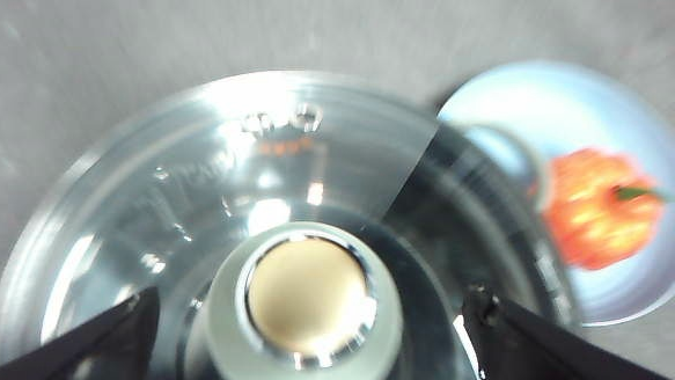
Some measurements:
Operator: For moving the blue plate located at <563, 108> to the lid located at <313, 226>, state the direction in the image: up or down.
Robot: Down.
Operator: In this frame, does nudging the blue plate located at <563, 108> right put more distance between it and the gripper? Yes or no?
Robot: Yes.
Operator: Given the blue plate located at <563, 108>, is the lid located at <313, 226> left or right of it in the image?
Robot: Left.
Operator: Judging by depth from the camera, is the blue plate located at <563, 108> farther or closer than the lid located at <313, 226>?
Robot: Farther.
